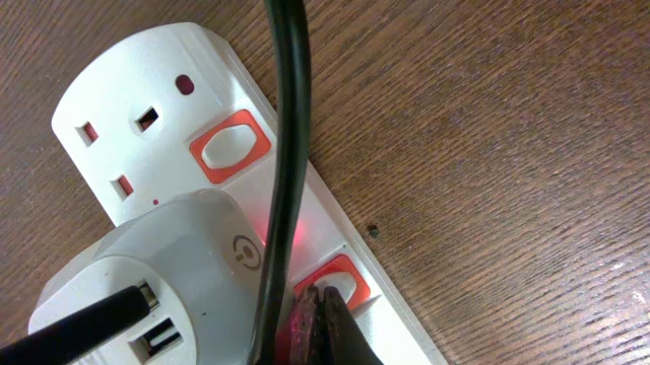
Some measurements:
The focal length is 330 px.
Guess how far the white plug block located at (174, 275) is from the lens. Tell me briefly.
Looking through the camera, the white plug block located at (174, 275) is about 68 mm away.

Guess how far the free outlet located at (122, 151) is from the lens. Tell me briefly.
Looking through the camera, the free outlet located at (122, 151) is about 108 mm away.

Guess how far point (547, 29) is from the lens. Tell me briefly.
Looking through the camera, point (547, 29) is about 97 mm away.

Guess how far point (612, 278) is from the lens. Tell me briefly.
Looking through the camera, point (612, 278) is about 100 mm away.

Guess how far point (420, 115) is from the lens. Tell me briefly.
Looking through the camera, point (420, 115) is about 108 mm away.

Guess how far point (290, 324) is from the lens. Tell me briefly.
Looking through the camera, point (290, 324) is about 71 mm away.

